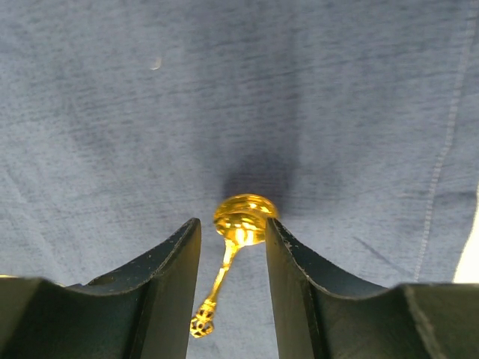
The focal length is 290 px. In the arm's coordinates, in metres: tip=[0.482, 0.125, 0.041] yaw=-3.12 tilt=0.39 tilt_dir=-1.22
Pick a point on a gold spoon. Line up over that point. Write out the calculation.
Gold spoon: pixel (240, 217)
Going straight down, the gripper lands at: (232, 221)
Gap right in the picture ≈ 0.004 m
Gap up in the picture ≈ 0.003 m
Picture right, in the arm's axes = (cos(yaw), sin(yaw)) = (cos(-3.12), sin(-3.12)) = (-1.000, -0.022)
Picture up, in the arm's axes = (-sin(yaw), cos(yaw)) = (0.022, -1.000)
Move = gap right × picture right + gap up × picture up = 0.004 × (-1.000, -0.022) + 0.003 × (0.022, -1.000) = (-0.004, -0.003) m
Target = tip + move = (0.482, 0.125) + (-0.004, -0.003) = (0.478, 0.122) m
Length of the move = √((-0.004)² + (-0.003)²) = 0.005 m
Lined up to begin with (within 0.02 m)? 0.005 < 0.02, so yes
